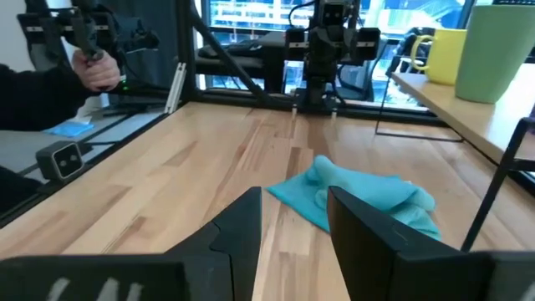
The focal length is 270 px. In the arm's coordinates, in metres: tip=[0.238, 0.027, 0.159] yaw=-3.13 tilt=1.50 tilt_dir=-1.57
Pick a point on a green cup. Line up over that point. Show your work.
Green cup: pixel (500, 34)
Spot straight below the gripper: below the picture
Error right in the picture ≈ 0.276 m
Error up in the picture ≈ 0.282 m
Picture right, in the arm's axes = (cos(yaw), sin(yaw)) = (cos(-3.13), sin(-3.13)) = (-1.000, -0.012)
Picture up, in the arm's axes = (-sin(yaw), cos(yaw)) = (0.012, -1.000)
Move = error right * picture right + error up * picture up = 0.276 * (-1.000, -0.012) + 0.282 * (0.012, -1.000) = (-0.273, -0.285) m
New position = tip + move = (0.238, 0.027) + (-0.273, -0.285) = (-0.035, -0.258) m
Length of the move = sqrt((-0.273)^2 + (-0.285)^2) = 0.395 m
Lined up already (within 0.02 m)? 0.395 >= 0.02, so no
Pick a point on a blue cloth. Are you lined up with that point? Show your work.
Blue cloth: pixel (396, 196)
Spot straight below the gripper: below the picture
Error right in the picture ≈ 0.151 m
Error up in the picture ≈ 0.186 m
Picture right, in the arm's axes = (cos(yaw), sin(yaw)) = (cos(-3.13), sin(-3.13)) = (-1.000, -0.012)
Picture up, in the arm's axes = (-sin(yaw), cos(yaw)) = (0.012, -1.000)
Move = error right * picture right + error up * picture up = 0.151 * (-1.000, -0.012) + 0.186 * (0.012, -1.000) = (-0.149, -0.188) m
New position = tip + move = (0.238, 0.027) + (-0.149, -0.188) = (0.089, -0.161) m
Length of the move = sqrt((-0.149)^2 + (-0.188)^2) = 0.240 m
Lined up (within 0.02 m)? 0.240 >= 0.02, so no
